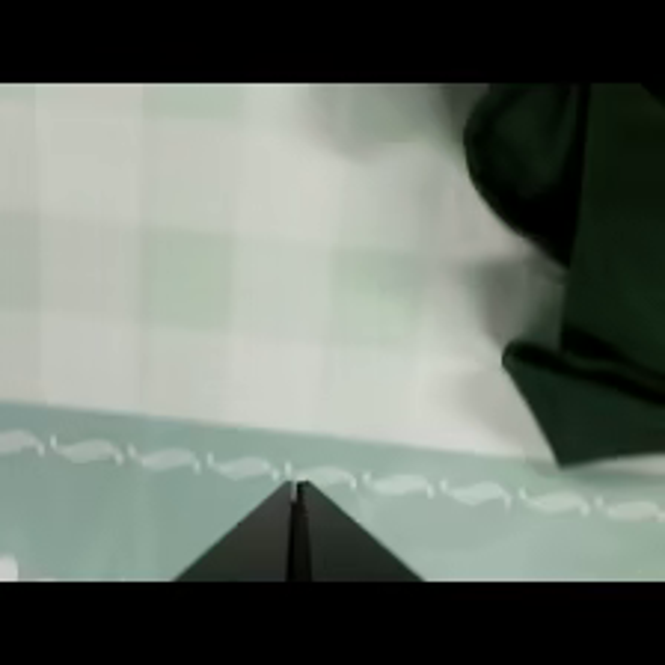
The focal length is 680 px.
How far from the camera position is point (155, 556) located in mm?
335

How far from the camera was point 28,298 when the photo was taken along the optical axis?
295 millimetres

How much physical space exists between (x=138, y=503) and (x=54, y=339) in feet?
0.287

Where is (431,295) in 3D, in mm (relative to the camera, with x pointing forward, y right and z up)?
(293, 62, 32)

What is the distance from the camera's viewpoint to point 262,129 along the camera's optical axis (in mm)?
270

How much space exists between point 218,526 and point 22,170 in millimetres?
182

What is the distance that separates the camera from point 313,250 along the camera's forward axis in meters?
0.287

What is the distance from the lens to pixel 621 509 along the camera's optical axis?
32.5 cm

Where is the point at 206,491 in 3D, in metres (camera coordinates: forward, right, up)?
(0.325, -0.039, -0.058)

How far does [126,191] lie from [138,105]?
0.034 meters

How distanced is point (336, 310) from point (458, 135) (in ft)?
0.282

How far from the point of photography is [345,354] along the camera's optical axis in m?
0.303

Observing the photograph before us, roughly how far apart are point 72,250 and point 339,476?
157 millimetres

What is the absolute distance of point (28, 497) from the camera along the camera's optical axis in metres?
0.327

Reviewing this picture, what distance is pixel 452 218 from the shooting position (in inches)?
11.09

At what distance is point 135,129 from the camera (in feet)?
0.888

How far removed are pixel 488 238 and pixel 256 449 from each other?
0.139m

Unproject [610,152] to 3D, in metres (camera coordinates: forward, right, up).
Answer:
(0.264, 0.124, 0.084)
